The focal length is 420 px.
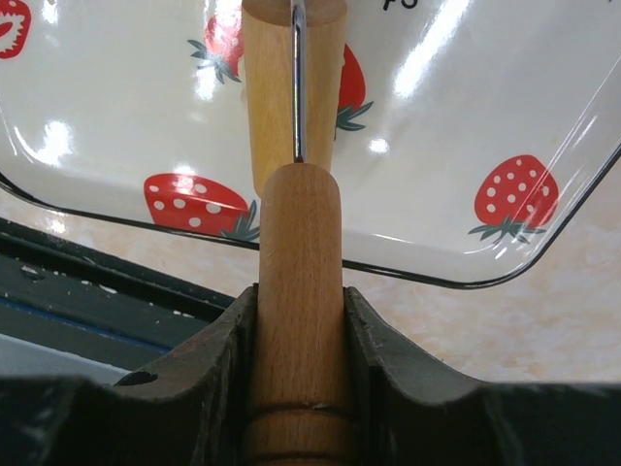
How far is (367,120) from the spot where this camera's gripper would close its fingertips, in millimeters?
119

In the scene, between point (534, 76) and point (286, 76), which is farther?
point (534, 76)

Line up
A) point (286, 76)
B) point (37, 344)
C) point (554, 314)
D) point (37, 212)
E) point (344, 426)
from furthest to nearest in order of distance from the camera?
point (37, 344), point (554, 314), point (37, 212), point (286, 76), point (344, 426)

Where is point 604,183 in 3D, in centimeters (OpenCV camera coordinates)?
(17.3, -2.9, 24.3)

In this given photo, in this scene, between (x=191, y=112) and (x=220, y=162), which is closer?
(x=191, y=112)

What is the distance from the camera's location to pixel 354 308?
0.119m

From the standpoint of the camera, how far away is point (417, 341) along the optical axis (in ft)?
1.195

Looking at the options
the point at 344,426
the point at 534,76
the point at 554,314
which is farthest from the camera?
the point at 554,314

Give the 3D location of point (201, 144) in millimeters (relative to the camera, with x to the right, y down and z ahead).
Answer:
(-64, -52, 246)

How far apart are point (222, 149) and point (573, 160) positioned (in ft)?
0.658

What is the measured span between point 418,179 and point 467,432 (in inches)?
8.55

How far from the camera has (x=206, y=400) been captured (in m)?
0.070

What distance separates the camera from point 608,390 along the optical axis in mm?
34

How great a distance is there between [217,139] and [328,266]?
0.146m

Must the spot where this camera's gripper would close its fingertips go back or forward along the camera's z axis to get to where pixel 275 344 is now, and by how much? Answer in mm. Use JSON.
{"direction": "back", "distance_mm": 41}

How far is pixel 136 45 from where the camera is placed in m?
0.210

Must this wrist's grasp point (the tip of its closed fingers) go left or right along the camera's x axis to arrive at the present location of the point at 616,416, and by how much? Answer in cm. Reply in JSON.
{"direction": "right", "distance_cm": 2.7}

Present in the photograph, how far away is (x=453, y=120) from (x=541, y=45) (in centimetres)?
5.2

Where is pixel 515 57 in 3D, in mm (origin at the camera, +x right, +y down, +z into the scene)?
(99, -84, 200)

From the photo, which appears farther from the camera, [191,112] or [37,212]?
[37,212]

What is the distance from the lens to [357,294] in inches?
5.19

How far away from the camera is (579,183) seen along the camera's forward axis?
0.243 metres

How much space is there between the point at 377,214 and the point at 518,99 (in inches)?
4.01

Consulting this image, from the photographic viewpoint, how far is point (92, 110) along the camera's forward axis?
23.6 centimetres

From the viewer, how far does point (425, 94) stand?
215 millimetres

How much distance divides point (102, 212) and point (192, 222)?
5.9cm

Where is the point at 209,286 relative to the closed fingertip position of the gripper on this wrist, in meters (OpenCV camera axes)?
(-0.079, 0.022, 0.191)
